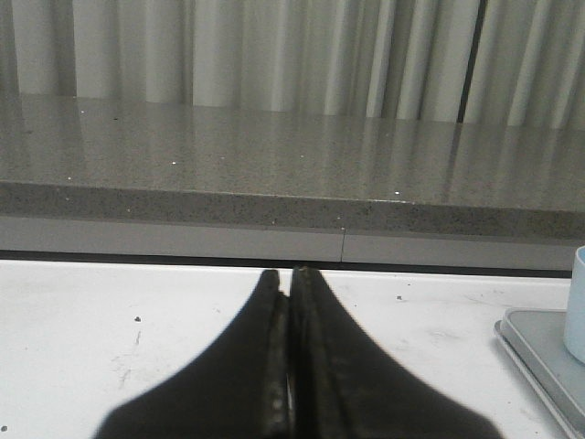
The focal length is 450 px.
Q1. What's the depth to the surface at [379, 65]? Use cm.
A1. About 109.1 cm.

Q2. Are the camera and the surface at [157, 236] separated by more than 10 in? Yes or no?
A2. Yes.

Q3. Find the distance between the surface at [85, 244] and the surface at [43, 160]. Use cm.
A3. Roughly 13.7 cm in a straight line.

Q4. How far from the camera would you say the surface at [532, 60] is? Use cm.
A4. The camera is 110.2 cm from the surface at [532, 60].

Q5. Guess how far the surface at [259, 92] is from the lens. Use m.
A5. I'd estimate 1.135 m.

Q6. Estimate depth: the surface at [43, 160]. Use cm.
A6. Approximately 58.3 cm.

